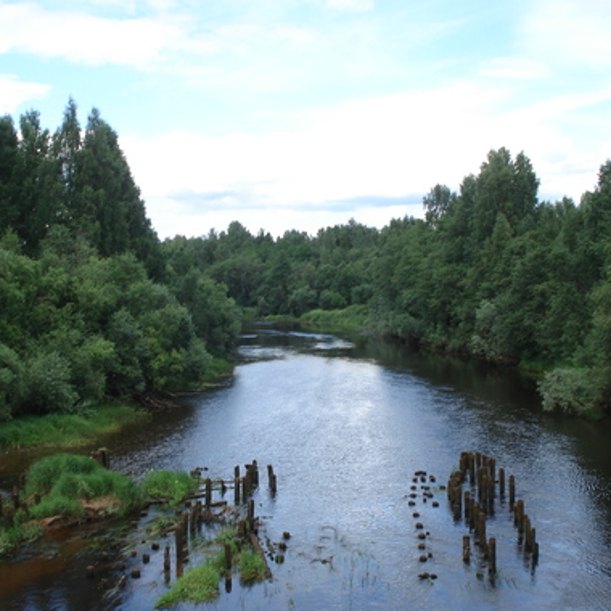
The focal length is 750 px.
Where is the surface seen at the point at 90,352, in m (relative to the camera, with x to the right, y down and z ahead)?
(-14.80, 3.28, 50.94)

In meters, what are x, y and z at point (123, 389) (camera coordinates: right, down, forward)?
(-13.71, 6.35, 55.44)

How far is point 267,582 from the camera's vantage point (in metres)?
24.5

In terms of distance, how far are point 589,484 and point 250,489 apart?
52.6ft

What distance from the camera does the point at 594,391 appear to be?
49.8 metres

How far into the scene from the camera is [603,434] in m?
45.2

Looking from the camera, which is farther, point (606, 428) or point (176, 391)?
point (176, 391)

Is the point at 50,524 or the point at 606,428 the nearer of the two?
the point at 50,524

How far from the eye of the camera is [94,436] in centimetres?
4471

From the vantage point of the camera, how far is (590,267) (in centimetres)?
6896

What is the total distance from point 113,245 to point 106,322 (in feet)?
55.5

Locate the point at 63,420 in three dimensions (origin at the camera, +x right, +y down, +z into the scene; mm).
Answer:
(-14739, 7004, 44775)

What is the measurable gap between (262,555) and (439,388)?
131 ft

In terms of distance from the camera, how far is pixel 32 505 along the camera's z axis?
30017 mm

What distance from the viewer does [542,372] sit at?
71.9 metres

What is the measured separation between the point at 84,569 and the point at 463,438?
25.6 metres

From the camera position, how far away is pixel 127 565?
2586cm

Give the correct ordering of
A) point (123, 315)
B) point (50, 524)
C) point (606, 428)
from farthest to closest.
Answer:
point (123, 315) → point (606, 428) → point (50, 524)

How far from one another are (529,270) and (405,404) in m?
28.2

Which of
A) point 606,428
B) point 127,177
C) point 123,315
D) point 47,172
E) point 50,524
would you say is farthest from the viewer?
point 127,177

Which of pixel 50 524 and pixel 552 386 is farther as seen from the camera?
pixel 552 386

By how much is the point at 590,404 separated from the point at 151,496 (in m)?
32.1

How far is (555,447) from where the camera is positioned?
42.2 m
